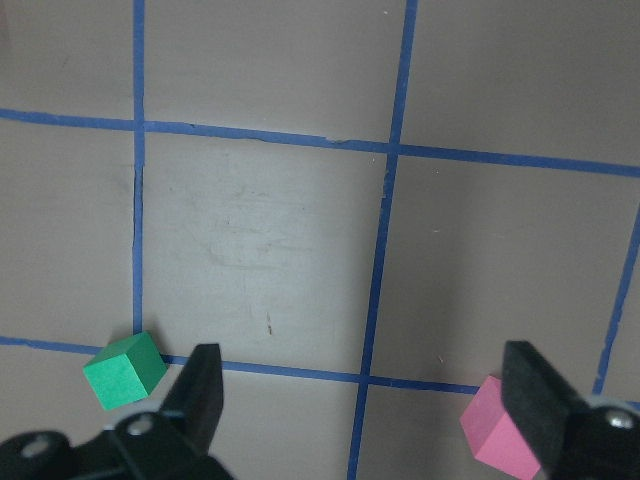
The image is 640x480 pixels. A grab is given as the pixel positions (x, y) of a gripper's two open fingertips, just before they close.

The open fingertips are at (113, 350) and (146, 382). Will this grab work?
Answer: No

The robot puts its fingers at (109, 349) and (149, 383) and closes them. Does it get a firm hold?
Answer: No

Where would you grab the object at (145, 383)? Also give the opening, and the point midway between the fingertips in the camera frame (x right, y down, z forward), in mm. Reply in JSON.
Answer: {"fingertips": [[100, 342], [159, 390]], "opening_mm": 76, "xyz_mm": [-200, 130, 471]}

